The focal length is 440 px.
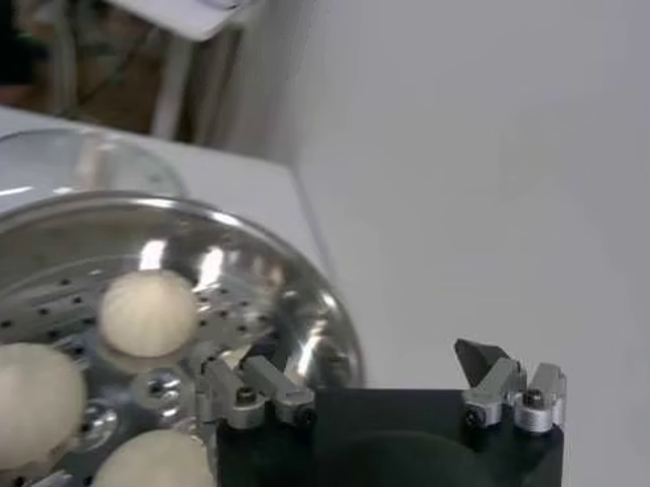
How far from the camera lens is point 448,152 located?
51.9 centimetres

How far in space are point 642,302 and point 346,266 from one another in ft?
1.467

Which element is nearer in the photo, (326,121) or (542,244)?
(542,244)

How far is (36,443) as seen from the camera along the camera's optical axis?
27.2cm

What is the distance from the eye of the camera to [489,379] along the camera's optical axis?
16.7 centimetres

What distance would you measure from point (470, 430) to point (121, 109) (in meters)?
1.928

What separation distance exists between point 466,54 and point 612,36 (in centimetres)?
17.8

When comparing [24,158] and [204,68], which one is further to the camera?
[204,68]

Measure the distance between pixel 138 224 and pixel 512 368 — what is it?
1.118 feet

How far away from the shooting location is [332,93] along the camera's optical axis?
0.812m

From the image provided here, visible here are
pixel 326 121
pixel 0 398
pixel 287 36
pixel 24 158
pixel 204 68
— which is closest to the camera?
pixel 0 398

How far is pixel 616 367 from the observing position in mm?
323

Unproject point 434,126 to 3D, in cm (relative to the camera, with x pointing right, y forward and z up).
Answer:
(13.8, 54.3, 14.7)

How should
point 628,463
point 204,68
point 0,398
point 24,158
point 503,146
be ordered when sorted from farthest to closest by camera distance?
point 204,68
point 24,158
point 503,146
point 628,463
point 0,398

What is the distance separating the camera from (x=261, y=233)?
419mm

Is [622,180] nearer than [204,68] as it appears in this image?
Yes

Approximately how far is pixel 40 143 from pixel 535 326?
0.750 m

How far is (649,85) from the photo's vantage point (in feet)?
1.043

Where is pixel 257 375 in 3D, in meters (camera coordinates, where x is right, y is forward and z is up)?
(-0.025, 0.167, -0.050)

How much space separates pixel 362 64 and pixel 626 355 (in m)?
0.583

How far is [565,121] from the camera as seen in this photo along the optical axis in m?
0.380

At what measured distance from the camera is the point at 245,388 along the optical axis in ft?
0.505

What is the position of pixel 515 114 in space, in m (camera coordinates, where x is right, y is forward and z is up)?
(0.192, 0.431, 0.130)
